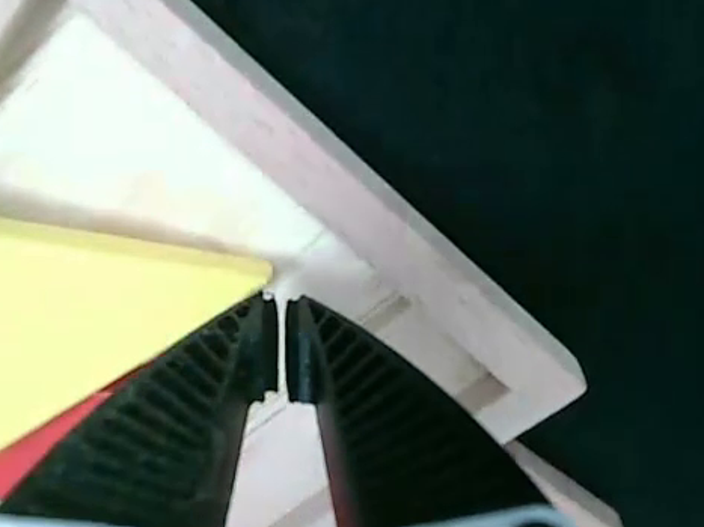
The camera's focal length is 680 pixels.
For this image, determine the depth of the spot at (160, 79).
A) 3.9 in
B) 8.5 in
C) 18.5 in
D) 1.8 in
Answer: A
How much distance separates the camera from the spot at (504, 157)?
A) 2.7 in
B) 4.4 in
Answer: B
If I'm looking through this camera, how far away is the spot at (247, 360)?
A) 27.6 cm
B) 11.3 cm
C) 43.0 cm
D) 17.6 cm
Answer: B
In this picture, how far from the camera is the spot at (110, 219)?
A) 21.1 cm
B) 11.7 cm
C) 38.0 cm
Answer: B
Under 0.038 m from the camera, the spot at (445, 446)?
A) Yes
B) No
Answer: B
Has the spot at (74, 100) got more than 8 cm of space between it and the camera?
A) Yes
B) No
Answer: A
